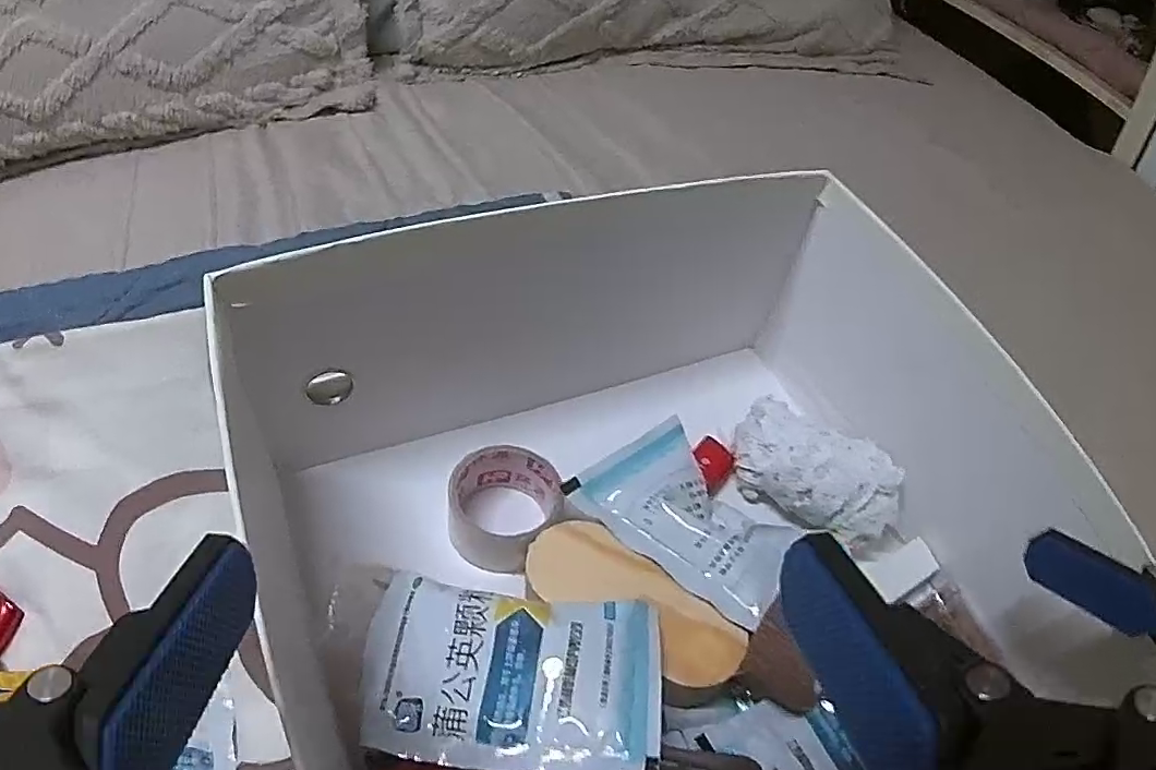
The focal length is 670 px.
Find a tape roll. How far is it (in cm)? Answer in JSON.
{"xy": [504, 465], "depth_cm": 26.6}
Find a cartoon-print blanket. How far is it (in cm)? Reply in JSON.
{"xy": [61, 465], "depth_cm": 25.2}
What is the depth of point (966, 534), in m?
0.23
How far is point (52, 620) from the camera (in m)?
0.21
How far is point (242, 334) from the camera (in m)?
0.22
